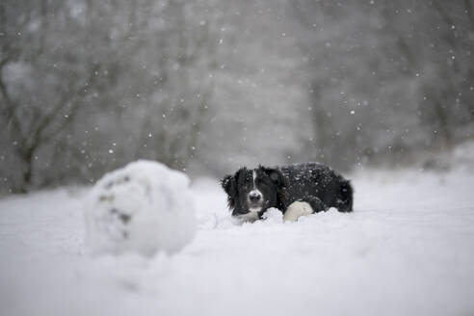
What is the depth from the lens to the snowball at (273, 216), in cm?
412.9
